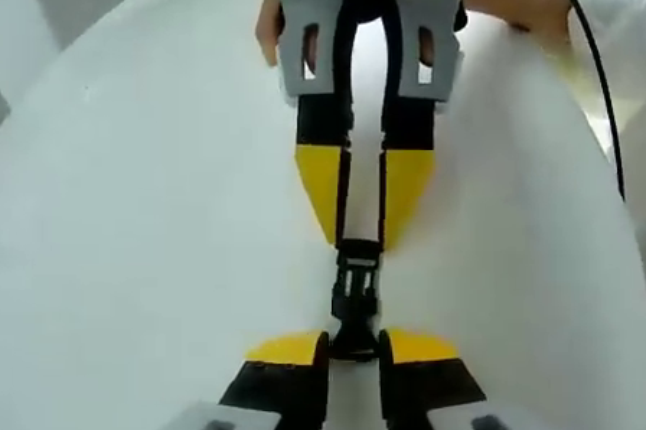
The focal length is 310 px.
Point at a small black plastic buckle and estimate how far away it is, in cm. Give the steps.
Location: (355, 303)
Opposite edges: (332, 300), (378, 301)
Apparent size = sqrt((378 - 332)**2 + (301 - 300)**2) = 46 px
Actual size ~ 2.2 cm
Distance = focal length * actual size / apparent size = 310 * 2.2 / 46 = 14.8 cm
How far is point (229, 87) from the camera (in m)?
0.256
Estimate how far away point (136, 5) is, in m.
0.622
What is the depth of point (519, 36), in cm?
27.8
